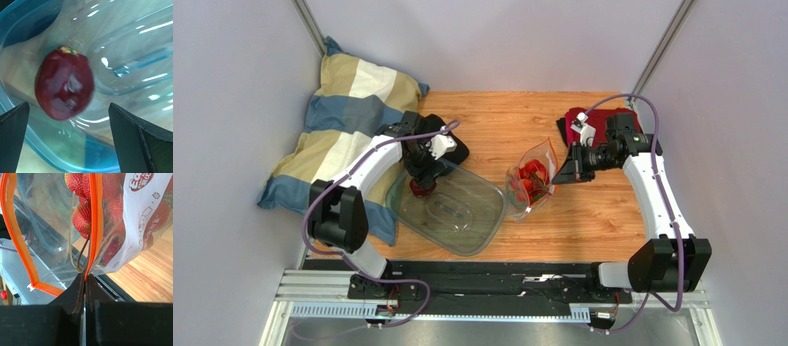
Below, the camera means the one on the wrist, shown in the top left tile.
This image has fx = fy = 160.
I need the approach-axis distance from the fingertips to the dark red apple-like fruit at pixel 64,83.
Answer:
about 1.8 inches
